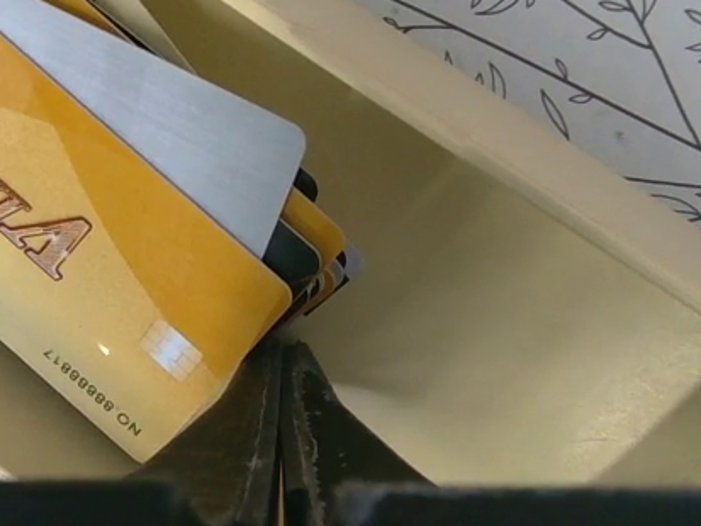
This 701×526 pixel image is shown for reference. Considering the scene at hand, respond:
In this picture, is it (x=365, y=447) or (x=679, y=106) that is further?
(x=679, y=106)

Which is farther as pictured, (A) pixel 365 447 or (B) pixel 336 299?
(B) pixel 336 299

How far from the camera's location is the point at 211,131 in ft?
0.369

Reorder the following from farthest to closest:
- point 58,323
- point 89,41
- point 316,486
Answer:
point 58,323 → point 89,41 → point 316,486

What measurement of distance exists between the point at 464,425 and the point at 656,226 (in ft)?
0.194

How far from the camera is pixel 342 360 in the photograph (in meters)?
0.150

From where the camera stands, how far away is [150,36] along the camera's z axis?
118mm

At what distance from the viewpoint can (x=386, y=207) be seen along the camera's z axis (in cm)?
13.7

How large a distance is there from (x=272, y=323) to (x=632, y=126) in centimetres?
6.7

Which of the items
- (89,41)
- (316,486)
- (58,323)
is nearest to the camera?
(316,486)

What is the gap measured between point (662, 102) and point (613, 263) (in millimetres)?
28

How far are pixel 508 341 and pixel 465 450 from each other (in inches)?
1.02

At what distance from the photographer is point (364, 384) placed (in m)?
0.150

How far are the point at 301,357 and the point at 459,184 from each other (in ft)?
0.135

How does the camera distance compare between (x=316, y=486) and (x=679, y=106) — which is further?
(x=679, y=106)

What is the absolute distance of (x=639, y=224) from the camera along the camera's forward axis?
3.99 inches

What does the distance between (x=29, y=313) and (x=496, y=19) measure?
99 millimetres

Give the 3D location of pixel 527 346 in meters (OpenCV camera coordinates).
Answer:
(0.032, 0.016, 0.139)

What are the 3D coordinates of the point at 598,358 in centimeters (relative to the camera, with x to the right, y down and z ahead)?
(4.4, 1.7, 13.6)

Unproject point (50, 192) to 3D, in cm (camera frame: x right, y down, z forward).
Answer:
(-5.2, -1.2, 12.4)

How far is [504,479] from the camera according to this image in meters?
0.150

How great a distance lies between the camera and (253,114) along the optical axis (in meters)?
0.110

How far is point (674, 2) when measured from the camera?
0.116 metres
